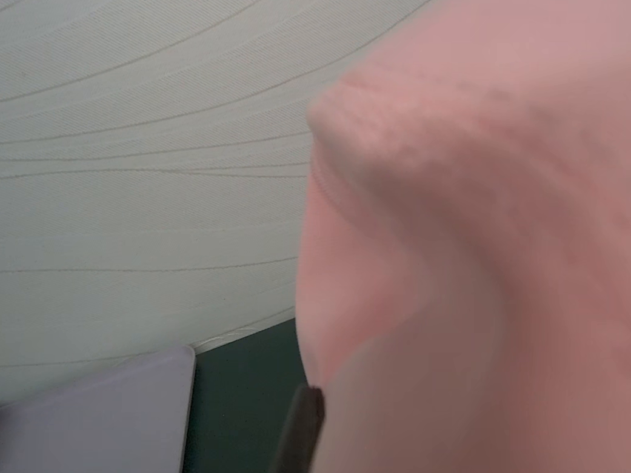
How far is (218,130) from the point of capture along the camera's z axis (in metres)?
0.453

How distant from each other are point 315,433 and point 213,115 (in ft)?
1.358

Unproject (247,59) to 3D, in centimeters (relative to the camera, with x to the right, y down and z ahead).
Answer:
(-7.4, -18.3, 42.8)

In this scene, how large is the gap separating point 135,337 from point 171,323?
45 mm

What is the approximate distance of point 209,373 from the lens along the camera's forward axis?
493 millimetres

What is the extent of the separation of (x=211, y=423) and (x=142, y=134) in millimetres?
288

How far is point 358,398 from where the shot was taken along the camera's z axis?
0.091 metres

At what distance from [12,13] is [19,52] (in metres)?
0.034

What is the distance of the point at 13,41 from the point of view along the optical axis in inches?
14.94

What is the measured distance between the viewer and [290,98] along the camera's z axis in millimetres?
454

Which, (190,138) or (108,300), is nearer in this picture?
(190,138)

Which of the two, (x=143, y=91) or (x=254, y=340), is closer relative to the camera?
(x=143, y=91)

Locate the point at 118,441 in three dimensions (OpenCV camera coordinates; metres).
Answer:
(-0.194, 0.186, 0.439)

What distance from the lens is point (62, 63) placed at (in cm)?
39.5

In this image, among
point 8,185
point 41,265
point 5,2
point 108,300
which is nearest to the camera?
point 5,2

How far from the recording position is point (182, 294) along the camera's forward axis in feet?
1.711

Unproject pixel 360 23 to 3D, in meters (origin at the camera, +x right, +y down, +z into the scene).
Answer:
(0.052, -0.228, 0.436)

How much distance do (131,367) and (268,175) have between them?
274 millimetres

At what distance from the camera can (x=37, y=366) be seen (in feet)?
1.707

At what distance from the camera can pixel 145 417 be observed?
455 mm

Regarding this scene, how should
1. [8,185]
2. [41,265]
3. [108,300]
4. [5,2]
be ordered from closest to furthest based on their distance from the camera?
[5,2] < [8,185] < [41,265] < [108,300]

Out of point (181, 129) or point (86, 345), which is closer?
point (181, 129)

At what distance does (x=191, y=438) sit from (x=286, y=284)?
19.0cm
